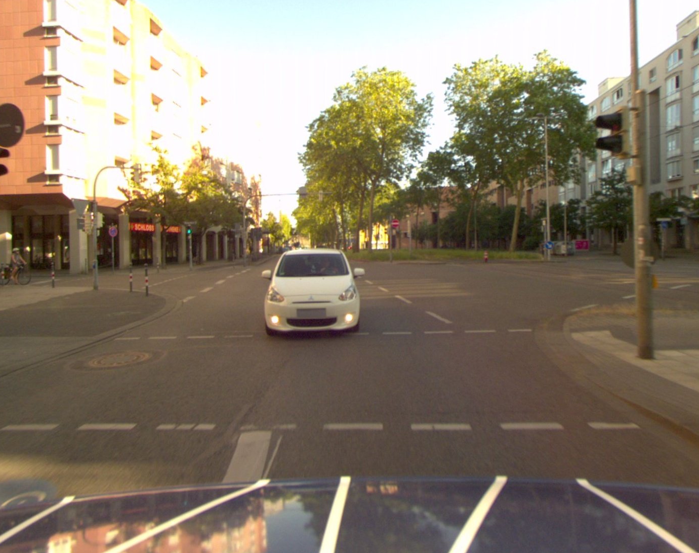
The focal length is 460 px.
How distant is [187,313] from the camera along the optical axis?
12009mm

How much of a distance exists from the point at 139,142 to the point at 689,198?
4376 centimetres

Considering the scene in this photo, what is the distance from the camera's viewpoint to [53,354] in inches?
307

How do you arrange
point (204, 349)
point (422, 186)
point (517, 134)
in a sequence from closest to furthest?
1. point (204, 349)
2. point (517, 134)
3. point (422, 186)

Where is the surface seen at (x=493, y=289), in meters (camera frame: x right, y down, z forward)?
(4.74, 0.40, 15.25)

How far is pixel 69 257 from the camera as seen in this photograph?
35008 mm

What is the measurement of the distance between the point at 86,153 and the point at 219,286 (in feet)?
56.4

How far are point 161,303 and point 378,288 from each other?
24.2 ft

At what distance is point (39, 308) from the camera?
531 inches

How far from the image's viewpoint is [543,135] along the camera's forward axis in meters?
39.1

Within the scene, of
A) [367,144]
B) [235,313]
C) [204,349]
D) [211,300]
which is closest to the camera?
[204,349]

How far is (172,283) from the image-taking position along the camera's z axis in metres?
21.0

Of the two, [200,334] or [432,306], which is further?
[432,306]

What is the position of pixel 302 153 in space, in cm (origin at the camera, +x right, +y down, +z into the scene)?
(-597, -1574, 5766)

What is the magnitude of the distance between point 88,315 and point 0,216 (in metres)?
24.1

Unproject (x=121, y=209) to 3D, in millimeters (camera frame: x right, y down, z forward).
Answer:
(-16610, -4941, 33197)

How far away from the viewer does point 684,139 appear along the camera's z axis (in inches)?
1698

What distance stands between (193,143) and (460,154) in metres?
29.2

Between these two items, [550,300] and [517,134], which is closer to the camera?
[550,300]

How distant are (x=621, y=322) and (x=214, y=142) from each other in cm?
5009

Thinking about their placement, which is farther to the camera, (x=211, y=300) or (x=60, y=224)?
(x=60, y=224)

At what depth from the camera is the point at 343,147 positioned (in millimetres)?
41388

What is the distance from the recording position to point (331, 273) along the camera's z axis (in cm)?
973
